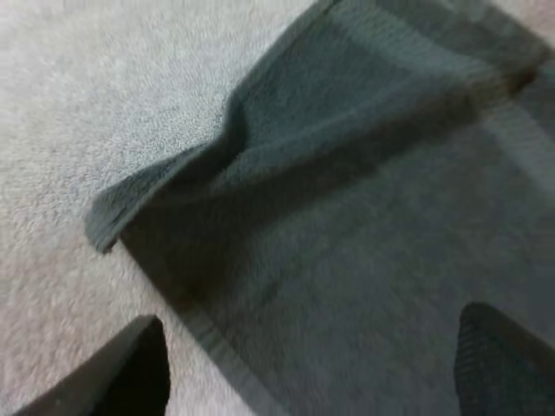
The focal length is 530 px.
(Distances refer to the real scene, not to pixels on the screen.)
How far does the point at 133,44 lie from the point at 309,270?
0.548ft

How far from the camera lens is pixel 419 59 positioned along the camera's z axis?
322mm

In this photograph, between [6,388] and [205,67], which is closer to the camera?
[6,388]

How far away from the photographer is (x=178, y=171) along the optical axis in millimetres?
292

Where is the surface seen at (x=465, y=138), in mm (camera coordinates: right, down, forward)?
(105, -47, 316)

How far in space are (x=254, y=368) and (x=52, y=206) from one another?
142 millimetres

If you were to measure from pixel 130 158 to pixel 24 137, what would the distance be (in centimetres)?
5.9

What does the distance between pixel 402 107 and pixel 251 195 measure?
4.12 inches

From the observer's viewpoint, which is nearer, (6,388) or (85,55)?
(6,388)

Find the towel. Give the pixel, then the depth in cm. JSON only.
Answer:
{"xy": [347, 199], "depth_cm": 30.5}

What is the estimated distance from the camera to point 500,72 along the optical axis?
1.064ft

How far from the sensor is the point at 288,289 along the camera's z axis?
0.964ft

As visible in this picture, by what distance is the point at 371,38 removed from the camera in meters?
0.322

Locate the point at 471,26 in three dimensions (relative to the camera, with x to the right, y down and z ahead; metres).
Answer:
(0.112, -0.118, 0.328)

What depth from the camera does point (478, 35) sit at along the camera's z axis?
328 mm

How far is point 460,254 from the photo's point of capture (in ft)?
0.995

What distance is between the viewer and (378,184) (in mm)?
308
